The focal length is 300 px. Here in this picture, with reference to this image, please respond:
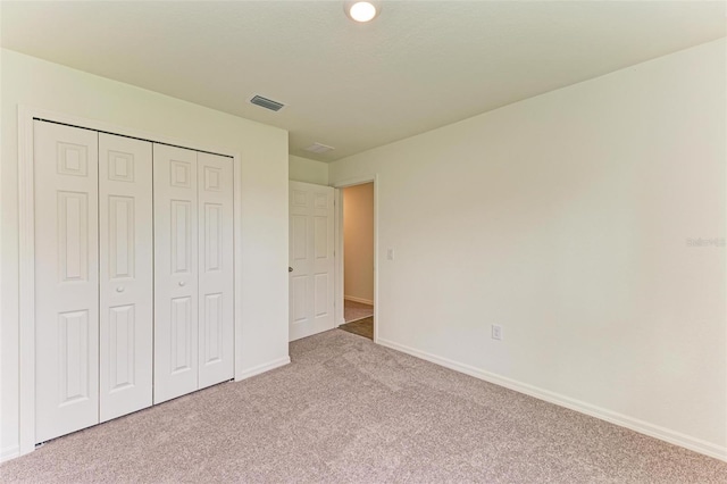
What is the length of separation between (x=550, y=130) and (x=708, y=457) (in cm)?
221

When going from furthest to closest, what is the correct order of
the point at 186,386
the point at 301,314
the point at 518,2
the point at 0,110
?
the point at 301,314
the point at 186,386
the point at 0,110
the point at 518,2

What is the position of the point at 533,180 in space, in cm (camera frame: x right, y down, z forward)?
(135, -49, 237)

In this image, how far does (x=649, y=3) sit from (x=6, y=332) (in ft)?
12.4

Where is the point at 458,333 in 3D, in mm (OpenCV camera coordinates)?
(904, 871, 2844)

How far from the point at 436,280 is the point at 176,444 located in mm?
2390

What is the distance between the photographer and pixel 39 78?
182cm

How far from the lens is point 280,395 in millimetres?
2379

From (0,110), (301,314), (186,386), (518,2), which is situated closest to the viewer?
(518,2)

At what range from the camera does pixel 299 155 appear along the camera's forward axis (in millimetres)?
3836

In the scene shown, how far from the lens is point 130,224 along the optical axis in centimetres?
212

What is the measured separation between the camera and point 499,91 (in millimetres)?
2238

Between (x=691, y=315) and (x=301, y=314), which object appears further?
(x=301, y=314)

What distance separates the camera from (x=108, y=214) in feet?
6.69

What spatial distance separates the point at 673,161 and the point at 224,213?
3.19 m

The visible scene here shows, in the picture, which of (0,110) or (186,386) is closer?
(0,110)

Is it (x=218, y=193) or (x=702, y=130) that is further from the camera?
(x=218, y=193)

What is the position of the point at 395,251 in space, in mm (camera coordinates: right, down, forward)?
(371, 111, 3416)

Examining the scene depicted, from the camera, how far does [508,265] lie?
2516mm

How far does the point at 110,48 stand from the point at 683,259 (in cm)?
359

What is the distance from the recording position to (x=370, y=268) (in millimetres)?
5727

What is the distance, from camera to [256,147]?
110 inches

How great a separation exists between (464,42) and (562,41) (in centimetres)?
55
